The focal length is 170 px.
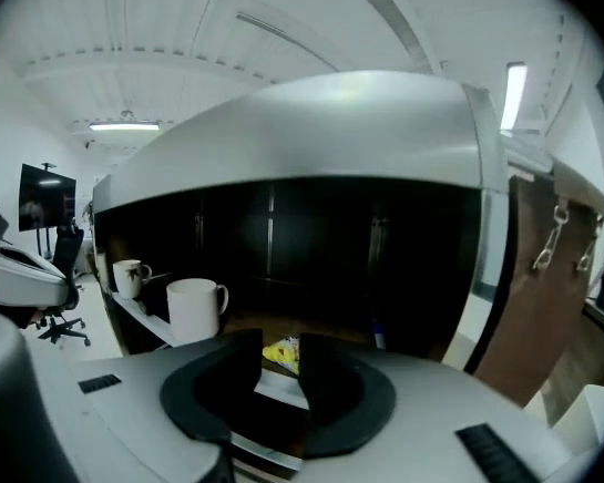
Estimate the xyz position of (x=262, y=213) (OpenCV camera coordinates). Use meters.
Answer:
(-0.147, -0.107, 0.608)

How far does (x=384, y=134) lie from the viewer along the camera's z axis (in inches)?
3.71

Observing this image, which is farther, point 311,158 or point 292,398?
point 292,398

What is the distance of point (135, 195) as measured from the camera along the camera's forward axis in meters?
0.17

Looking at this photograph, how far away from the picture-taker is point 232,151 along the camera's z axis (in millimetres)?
121

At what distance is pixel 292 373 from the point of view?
7.34 inches

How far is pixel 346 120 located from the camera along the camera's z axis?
98 mm

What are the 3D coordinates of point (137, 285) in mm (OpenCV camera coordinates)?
(-425, 109, 310)

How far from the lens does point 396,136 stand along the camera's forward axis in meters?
0.09

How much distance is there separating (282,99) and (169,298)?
290 mm

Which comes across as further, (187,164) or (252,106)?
(187,164)

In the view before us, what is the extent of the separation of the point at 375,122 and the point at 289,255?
20.35 inches

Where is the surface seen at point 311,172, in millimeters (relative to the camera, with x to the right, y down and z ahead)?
(7, -46, 109)

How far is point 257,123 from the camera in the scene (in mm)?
113

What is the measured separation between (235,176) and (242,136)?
3.3 centimetres

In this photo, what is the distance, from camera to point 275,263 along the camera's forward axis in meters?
0.60

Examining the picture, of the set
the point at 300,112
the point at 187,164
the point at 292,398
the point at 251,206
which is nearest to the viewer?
the point at 300,112

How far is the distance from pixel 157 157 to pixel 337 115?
0.646 ft

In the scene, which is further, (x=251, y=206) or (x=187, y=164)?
(x=251, y=206)

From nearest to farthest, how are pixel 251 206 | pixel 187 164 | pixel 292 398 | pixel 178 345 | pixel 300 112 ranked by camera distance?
pixel 300 112
pixel 187 164
pixel 292 398
pixel 178 345
pixel 251 206

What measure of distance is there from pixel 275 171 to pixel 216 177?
0.06 metres

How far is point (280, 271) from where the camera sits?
597 mm

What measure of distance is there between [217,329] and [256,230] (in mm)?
420
